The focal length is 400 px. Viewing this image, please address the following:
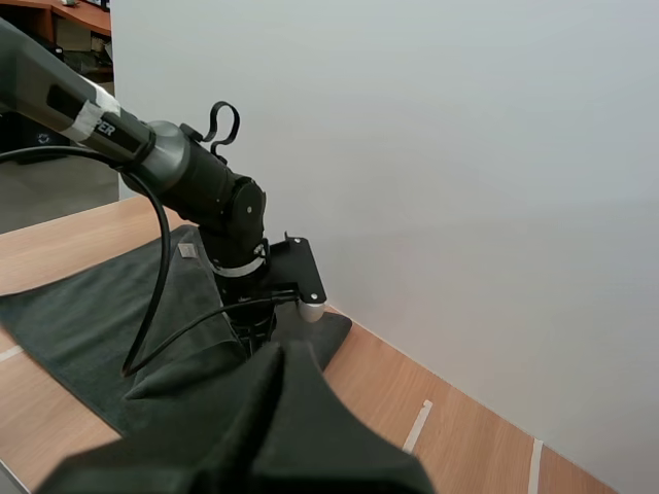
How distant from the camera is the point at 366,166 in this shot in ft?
1.85

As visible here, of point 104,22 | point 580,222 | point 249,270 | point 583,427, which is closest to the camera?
point 249,270

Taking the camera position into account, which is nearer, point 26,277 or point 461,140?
point 461,140

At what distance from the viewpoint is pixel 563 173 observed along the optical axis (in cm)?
44.5

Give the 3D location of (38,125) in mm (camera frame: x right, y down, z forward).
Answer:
(-1468, -624, 1960)

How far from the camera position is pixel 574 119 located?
16.53 inches

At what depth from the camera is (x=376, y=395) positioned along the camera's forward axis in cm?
57.2

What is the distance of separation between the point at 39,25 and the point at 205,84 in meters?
1.97

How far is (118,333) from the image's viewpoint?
51.9cm

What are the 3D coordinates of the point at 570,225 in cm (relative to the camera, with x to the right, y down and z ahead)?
(27.6, -2.9, 46.2)

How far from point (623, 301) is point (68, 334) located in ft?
2.22

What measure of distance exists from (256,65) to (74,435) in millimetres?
526

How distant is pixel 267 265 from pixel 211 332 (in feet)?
0.66

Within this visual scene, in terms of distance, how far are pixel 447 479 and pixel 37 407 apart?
48.2cm

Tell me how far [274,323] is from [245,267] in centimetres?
9.9

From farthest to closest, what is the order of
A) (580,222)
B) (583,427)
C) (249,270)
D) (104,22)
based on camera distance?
(104,22) → (583,427) → (580,222) → (249,270)

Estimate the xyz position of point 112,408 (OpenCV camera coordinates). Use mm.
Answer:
(-248, 177, 443)

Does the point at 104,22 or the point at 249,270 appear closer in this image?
the point at 249,270

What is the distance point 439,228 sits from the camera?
0.55 metres

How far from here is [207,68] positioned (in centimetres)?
63.8

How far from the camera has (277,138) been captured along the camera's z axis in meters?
0.62

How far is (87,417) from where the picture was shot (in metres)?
0.43
